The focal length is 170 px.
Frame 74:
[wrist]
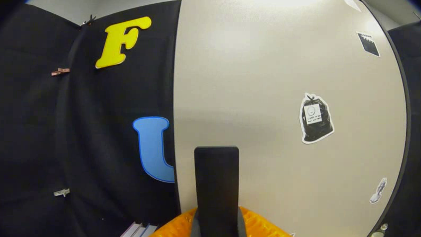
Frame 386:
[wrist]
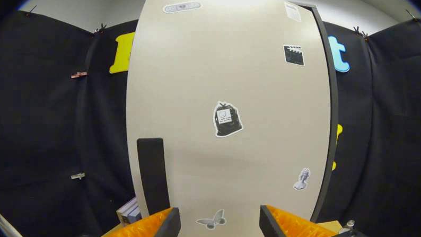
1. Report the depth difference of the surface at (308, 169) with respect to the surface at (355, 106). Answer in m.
-0.442 meters
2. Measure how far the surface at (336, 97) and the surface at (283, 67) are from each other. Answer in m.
0.124 meters
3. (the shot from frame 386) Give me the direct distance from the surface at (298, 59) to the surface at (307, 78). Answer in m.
0.043 meters
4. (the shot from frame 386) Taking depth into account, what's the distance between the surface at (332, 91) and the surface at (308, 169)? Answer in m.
0.174 meters
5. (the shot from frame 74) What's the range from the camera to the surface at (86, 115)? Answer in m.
0.664 meters
